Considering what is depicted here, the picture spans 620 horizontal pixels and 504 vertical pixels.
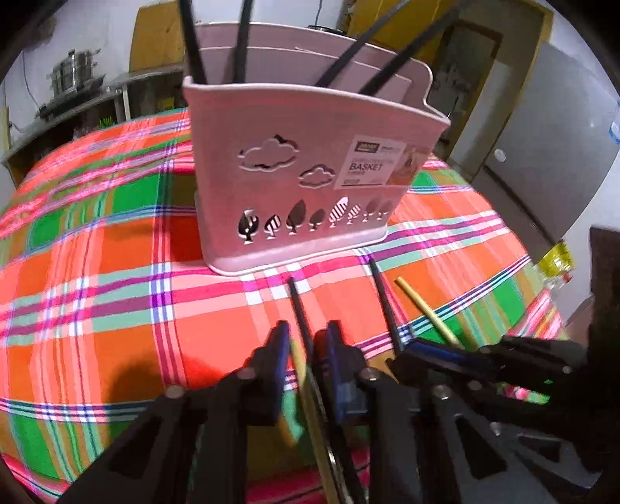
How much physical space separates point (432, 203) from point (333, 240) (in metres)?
0.156

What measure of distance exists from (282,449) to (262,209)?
4.73 inches

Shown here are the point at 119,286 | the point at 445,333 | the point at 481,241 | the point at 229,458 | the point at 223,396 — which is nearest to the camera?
the point at 229,458

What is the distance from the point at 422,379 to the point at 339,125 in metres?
0.129

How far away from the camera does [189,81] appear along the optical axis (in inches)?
2.42

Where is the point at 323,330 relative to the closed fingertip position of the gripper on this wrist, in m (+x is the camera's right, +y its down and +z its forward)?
(0.010, 0.001, 0.000)

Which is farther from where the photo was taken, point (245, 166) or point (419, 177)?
point (419, 177)

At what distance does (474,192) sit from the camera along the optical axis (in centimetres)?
28.8

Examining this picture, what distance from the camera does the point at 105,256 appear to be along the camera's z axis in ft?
0.399

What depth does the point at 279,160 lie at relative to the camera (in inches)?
3.73

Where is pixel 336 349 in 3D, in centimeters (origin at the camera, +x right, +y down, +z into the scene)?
(1.3, 3.5, 9.7)

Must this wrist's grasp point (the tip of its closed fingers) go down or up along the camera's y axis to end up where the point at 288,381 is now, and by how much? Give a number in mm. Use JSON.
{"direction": "down", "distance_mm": 24}

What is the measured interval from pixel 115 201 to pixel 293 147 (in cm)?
16.6

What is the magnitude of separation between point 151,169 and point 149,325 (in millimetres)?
156

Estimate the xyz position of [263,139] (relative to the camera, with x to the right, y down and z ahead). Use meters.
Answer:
(-0.017, -0.049, 0.083)

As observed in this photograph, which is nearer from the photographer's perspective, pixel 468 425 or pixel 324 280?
pixel 468 425

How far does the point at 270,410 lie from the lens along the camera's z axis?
67 millimetres

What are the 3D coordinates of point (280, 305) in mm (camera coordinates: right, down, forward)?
(-15, 23, 136)

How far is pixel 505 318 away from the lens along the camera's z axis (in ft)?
0.528

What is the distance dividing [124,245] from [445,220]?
0.971ft

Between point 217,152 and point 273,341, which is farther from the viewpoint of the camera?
point 273,341

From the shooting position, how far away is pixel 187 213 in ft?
0.531

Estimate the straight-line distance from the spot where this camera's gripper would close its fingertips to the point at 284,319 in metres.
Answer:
0.013

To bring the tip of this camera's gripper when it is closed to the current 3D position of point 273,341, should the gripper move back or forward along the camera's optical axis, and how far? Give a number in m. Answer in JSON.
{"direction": "back", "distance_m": 0.028}

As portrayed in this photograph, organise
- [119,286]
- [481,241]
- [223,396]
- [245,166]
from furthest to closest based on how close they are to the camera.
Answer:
[481,241] > [119,286] > [245,166] > [223,396]

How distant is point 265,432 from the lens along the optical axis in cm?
9.3

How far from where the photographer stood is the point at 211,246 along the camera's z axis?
132 millimetres
